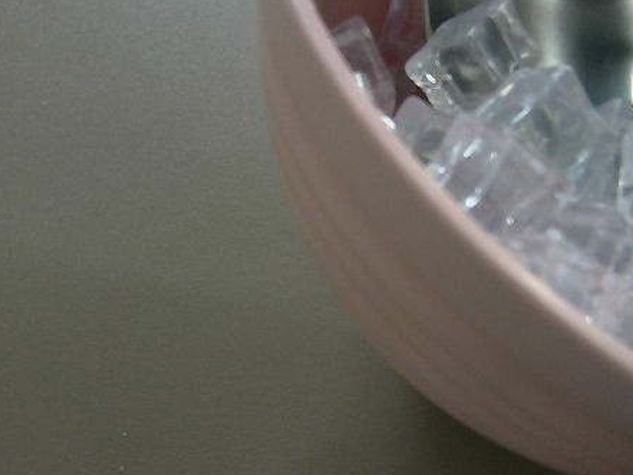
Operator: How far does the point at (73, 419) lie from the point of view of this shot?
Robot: 22.0 centimeters
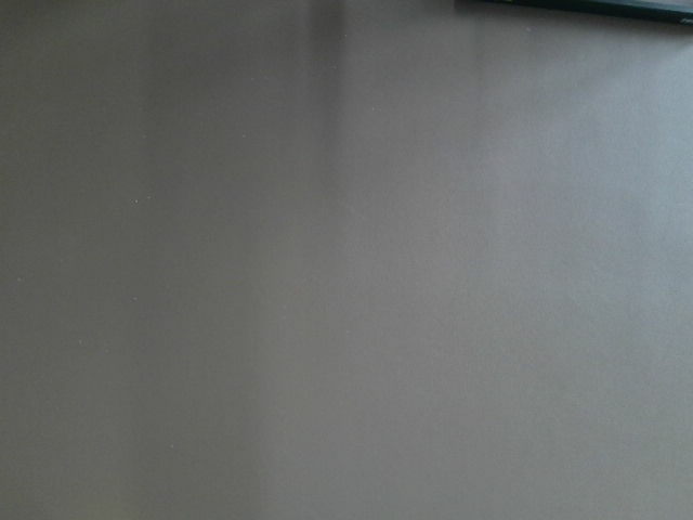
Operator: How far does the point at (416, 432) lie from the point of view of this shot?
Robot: 36.5 centimeters
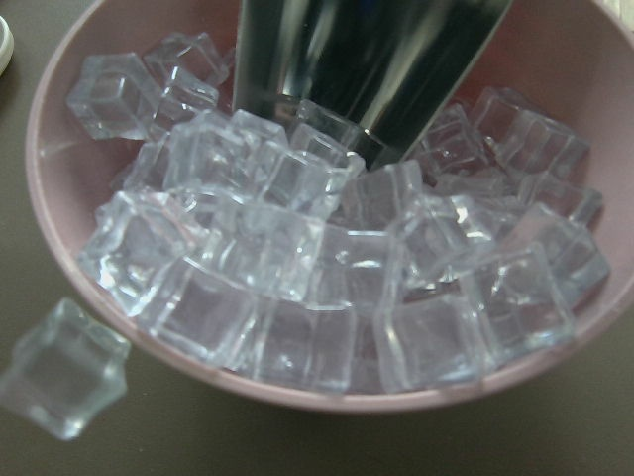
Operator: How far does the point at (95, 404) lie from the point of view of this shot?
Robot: 20.3 centimeters
